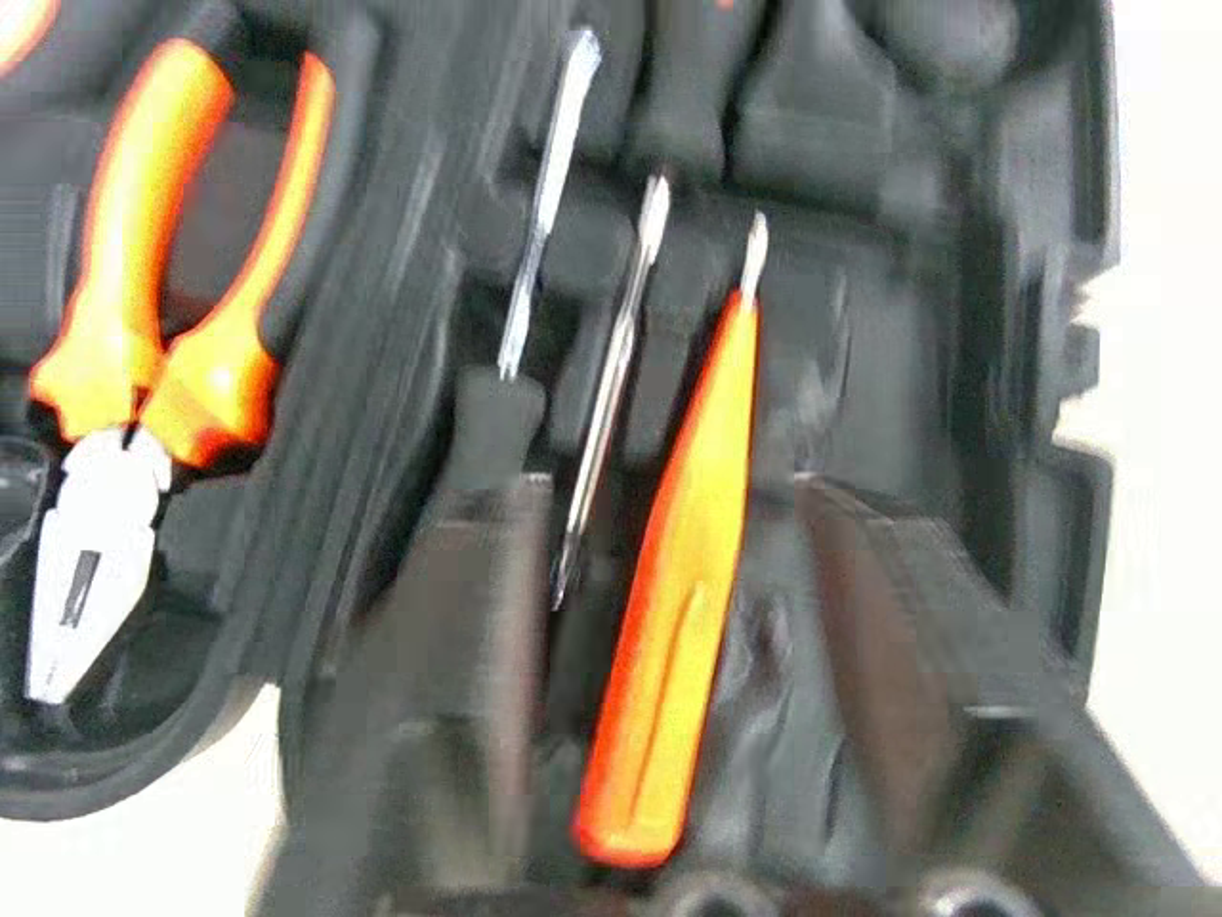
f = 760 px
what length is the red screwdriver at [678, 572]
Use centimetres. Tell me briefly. The object referred to as the red screwdriver at [678, 572] is roughly 11.0 centimetres long.
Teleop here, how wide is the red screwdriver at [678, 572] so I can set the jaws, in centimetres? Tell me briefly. For the red screwdriver at [678, 572], the width is 1.8 centimetres.
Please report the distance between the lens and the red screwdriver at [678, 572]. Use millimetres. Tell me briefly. The camera sees the red screwdriver at [678, 572] at a depth of 137 millimetres.
